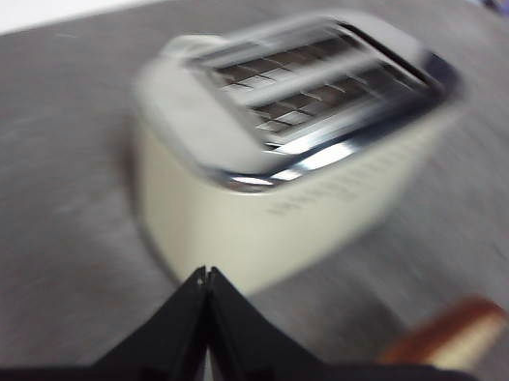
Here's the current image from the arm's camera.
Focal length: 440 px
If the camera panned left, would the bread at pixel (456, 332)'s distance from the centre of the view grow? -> yes
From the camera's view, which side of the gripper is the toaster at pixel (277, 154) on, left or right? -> right
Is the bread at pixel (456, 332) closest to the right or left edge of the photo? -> right
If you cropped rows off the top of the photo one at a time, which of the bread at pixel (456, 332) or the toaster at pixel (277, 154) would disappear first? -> the toaster
